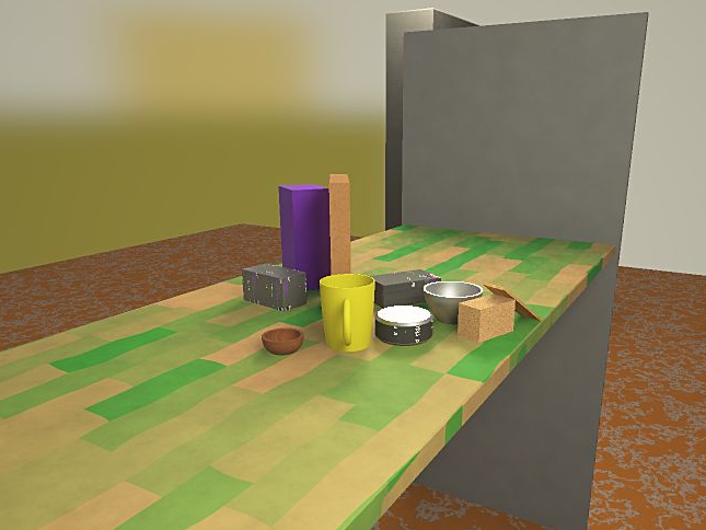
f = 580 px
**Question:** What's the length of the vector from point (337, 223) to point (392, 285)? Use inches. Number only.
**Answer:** 6.0

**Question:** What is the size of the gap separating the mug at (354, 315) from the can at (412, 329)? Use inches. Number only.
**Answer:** 0.3

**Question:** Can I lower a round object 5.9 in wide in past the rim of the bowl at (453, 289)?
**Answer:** No.

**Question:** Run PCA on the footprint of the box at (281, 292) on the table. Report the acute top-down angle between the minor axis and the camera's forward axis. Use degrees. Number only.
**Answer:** 42

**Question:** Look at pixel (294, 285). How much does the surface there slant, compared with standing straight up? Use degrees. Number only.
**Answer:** 0

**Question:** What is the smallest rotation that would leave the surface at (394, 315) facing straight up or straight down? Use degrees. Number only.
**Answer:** 1

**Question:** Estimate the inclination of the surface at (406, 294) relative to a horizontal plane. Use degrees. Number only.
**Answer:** 90

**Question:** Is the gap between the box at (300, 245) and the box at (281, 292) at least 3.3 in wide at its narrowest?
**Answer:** No.

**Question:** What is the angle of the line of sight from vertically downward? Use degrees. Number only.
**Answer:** 76

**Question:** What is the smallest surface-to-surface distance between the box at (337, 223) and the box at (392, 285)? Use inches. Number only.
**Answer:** 1.1

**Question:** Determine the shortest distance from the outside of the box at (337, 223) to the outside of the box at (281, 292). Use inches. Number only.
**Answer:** 1.7

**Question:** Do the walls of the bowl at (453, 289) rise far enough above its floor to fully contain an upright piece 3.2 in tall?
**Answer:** No.

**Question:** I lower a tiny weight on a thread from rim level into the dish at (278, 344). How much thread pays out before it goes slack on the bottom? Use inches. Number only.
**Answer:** 0.7

